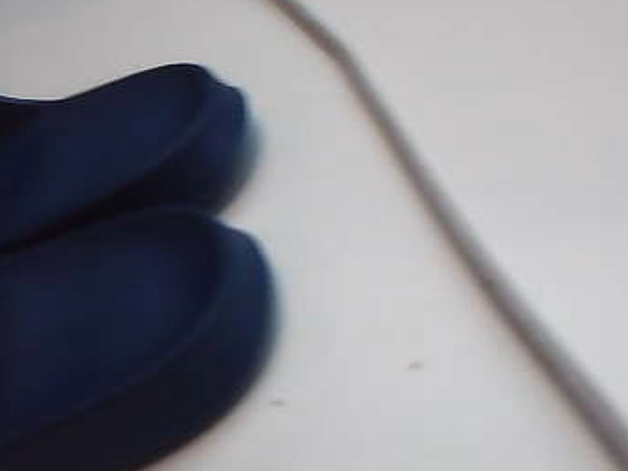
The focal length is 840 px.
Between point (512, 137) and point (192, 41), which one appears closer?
point (512, 137)

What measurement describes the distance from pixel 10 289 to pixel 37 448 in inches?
2.98

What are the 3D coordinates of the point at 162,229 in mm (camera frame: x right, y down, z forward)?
(-50, -2, 278)

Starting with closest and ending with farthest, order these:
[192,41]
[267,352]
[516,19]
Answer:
[267,352] < [516,19] < [192,41]

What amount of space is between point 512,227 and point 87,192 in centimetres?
15.5

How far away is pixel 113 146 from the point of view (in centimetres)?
32.9

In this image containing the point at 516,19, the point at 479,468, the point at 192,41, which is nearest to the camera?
the point at 479,468

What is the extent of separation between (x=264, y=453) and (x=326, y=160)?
0.12 meters

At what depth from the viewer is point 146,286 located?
267 millimetres

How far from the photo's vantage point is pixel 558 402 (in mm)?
201

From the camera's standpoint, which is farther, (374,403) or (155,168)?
(155,168)

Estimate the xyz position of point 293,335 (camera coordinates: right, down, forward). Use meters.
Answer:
(-0.006, 0.030, 0.254)

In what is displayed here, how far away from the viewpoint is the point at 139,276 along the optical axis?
272mm

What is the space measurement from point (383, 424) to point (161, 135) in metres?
0.15

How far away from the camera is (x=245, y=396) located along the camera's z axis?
244 millimetres

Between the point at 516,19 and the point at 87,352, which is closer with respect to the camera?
the point at 87,352

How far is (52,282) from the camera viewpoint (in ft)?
0.94

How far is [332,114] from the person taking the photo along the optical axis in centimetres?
32.9

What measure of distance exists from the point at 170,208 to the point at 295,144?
0.07m

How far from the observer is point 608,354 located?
0.20 metres

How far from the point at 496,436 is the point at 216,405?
0.08 metres

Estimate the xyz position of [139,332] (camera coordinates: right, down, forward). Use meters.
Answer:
(-0.052, 0.029, 0.253)

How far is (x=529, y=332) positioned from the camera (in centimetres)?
21.7
